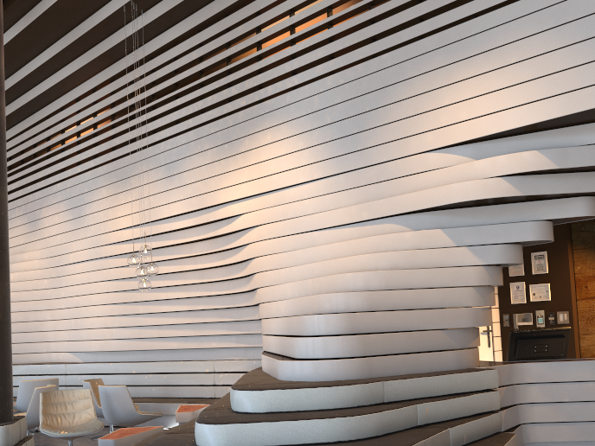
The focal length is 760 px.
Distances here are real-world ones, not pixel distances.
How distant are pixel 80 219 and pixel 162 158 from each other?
2.51 m

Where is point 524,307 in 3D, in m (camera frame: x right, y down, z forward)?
(2.80, 1.05, 9.47)

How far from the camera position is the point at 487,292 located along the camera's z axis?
679 centimetres

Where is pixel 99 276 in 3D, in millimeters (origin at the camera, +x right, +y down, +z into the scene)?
(-3051, 821, 11649)

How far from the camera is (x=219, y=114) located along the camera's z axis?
9.48m

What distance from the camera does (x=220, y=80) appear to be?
9.48 m

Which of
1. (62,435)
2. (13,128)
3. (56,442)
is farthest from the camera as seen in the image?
(13,128)

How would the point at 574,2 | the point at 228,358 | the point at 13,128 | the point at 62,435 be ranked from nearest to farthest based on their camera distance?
the point at 574,2
the point at 62,435
the point at 228,358
the point at 13,128

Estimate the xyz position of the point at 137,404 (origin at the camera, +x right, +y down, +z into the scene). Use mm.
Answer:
(-2147, 2435, 10003)

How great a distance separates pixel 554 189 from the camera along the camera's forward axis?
6473 millimetres

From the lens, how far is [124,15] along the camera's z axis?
10364 millimetres

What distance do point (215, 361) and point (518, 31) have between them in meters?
6.15

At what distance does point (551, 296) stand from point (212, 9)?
542 cm

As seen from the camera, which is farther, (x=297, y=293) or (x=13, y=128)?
(x=13, y=128)

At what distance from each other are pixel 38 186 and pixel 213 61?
527 centimetres

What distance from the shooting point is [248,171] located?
899 centimetres

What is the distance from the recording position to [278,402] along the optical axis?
17.7 ft

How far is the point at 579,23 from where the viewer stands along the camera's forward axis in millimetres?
6042

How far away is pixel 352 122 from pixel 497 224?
6.17 ft

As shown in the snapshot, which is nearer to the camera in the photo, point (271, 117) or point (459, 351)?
point (459, 351)

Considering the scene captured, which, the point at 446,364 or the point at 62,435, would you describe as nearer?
the point at 446,364

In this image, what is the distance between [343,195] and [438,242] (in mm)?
1309

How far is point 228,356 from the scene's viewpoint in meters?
10.5
